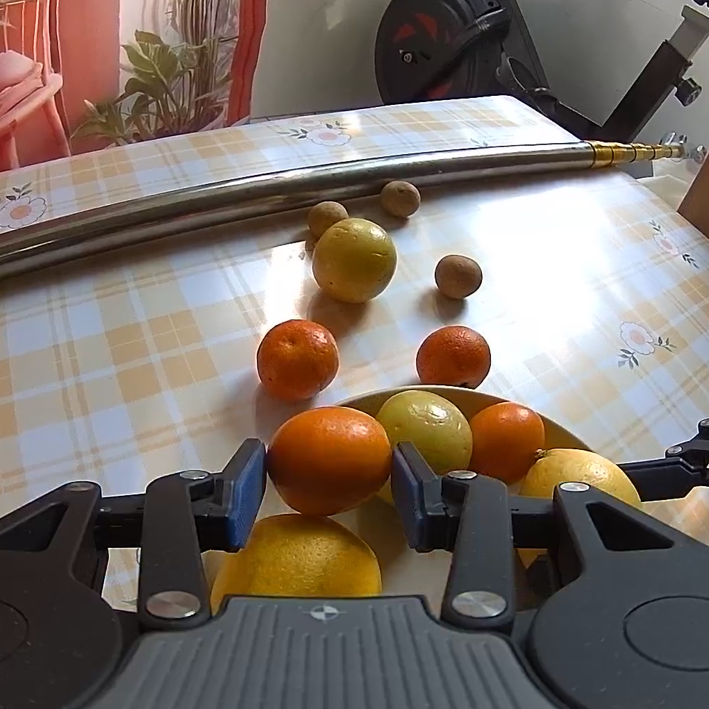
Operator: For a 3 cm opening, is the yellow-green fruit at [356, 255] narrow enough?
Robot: nope
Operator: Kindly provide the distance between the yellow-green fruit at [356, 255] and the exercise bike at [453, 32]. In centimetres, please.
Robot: approximately 108.5 cm
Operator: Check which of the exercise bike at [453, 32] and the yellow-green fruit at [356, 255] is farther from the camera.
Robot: the exercise bike
